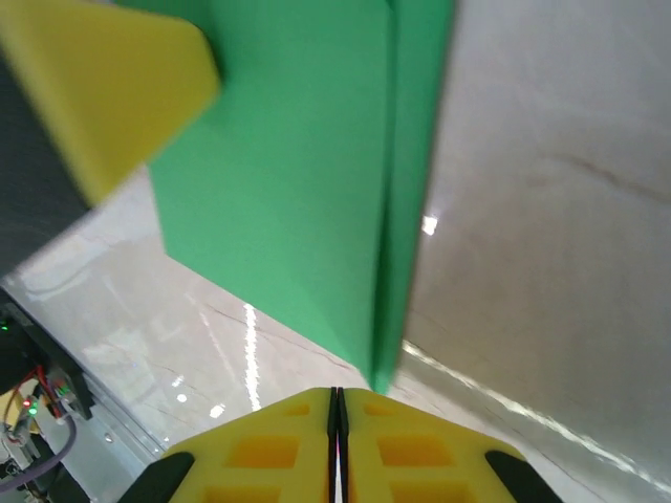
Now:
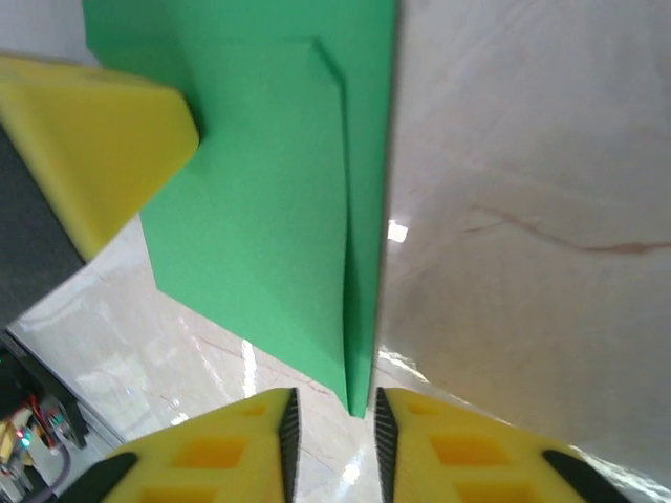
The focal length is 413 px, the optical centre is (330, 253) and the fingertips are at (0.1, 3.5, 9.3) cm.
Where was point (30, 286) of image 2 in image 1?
[29, 234]
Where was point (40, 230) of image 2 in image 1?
[39, 168]
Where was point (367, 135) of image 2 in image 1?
[418, 69]
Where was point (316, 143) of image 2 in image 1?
[354, 82]
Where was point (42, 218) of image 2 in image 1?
[41, 155]
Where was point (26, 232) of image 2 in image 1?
[24, 169]
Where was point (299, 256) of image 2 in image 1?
[325, 217]
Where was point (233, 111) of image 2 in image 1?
[259, 49]
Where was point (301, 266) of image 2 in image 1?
[327, 229]
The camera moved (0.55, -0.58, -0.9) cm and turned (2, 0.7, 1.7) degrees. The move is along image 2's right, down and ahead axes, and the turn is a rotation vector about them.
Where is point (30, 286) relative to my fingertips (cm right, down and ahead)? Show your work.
In image 1: (29, 234)
Lens distortion: small
With the camera's turn undone = (29, 234) rotated by (-2, -0.7, -1.7) degrees = (21, 257)
Shift in y = 257 - 286 = -29 px
Pixels from centre = 257 - 253 = 4 px
Depth = (focal length × move down - pixels from centre × move ahead) / shift = (413 × (-0.58) - 4 × (-0.9)) / (-29) = (-239.54 - (-3.6)) / (-29) = -235.94 / (-29) = 8.1 cm
Right of the camera = (x - centre x) × depth / focal length = (30 - 330) × 8.1 / 413 = -5.9 cm
Down from the camera = (y - centre y) × depth / focal length = (286 - 253) × 8.1 / 413 = 0.6 cm
From the fingertips = (right, down, depth) - fingertips = (-5.9, 0.6, 8.1) - (0.1, 3.5, 9.3) = (-6.0, -2.9, -1.2) cm
Would the fingertips close on that exact spot? no
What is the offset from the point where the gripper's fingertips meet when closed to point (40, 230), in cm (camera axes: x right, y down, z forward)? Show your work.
In image 1: (39, 168)
Lens distortion: small
With the camera's turn undone = (39, 168) rotated by (-2, -0.7, -1.7) degrees = (31, 191)
Shift in y = 191 - 230 = -39 px
Pixels from centre = 191 - 253 = -62 px
Depth = (focal length × move down - pixels from centre × move ahead) / shift = (413 × (-0.58) - (-62) × (-0.9)) / (-39) = (-239.54 - 55.8) / (-39) = -295.34 / (-39) = 7.6 cm
Right of the camera = (x - centre x) × depth / focal length = (40 - 330) × 7.6 / 413 = -5.3 cm
Down from the camera = (y - centre y) × depth / focal length = (230 - 253) × 7.6 / 413 = -0.4 cm
From the fingertips = (right, down, depth) - fingertips = (-5.3, -0.4, 7.6) - (0.1, 3.5, 9.3) = (-5.4, -3.9, -1.7) cm
Would the fingertips close on that exact spot? no
